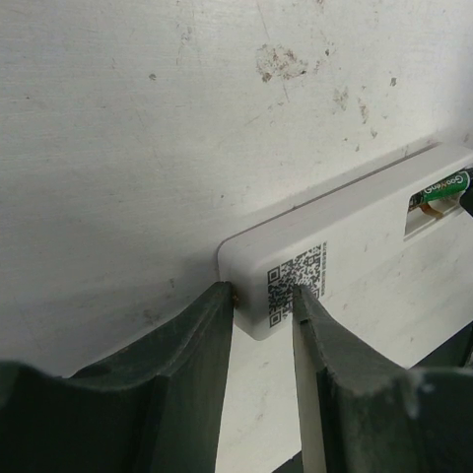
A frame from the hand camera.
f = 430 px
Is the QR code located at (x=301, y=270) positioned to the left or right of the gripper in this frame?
Relative to the end effector, the QR code located at (x=301, y=270) falls on the right.

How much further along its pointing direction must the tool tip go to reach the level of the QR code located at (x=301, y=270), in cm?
Looking down the gripper's axis, the fingertips are behind the QR code located at (x=301, y=270) by 0.7 centimetres.

